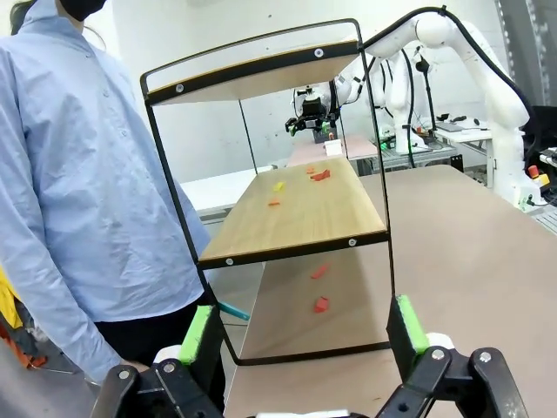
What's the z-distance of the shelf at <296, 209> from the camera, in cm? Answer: 40.6 centimeters
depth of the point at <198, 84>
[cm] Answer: 26.1 centimeters
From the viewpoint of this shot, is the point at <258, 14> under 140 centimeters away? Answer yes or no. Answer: No
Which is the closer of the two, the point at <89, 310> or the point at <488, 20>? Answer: The point at <89, 310>
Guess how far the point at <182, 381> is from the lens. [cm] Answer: 8.7 centimeters
